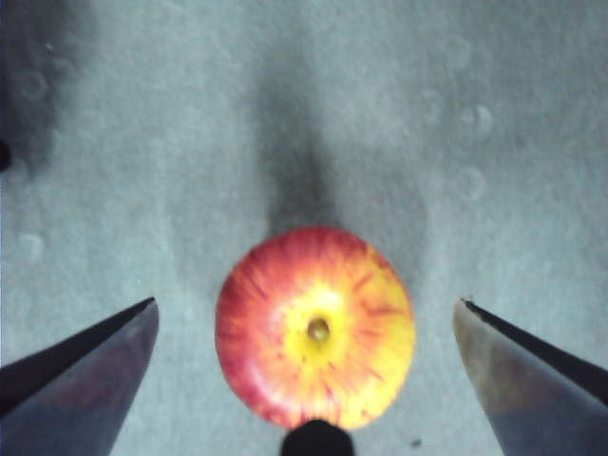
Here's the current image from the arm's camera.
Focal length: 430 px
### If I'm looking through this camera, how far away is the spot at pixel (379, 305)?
14.4 cm.

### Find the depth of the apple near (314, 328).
14.5 cm.

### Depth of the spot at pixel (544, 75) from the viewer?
18.9 cm.

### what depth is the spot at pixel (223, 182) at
20.8 cm.

